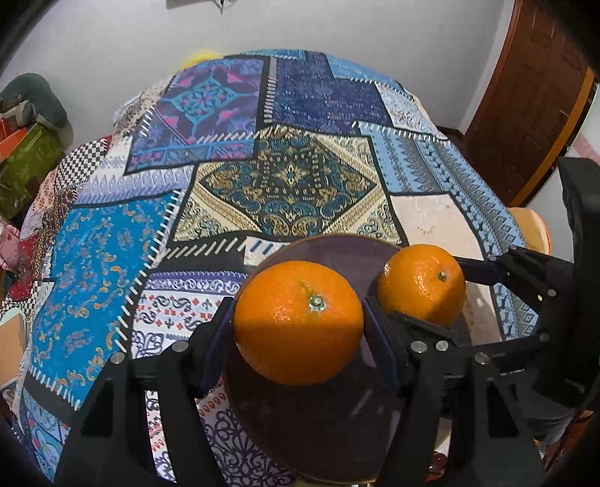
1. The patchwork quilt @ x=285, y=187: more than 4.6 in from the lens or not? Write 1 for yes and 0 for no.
1
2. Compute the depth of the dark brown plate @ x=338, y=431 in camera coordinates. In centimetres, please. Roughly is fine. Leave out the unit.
11
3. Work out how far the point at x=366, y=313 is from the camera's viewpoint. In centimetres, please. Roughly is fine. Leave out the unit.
10
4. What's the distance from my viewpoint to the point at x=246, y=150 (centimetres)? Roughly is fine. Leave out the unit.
27
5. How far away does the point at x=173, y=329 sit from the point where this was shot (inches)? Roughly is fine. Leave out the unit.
6
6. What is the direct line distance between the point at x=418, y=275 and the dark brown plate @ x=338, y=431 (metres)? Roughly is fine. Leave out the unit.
0.12
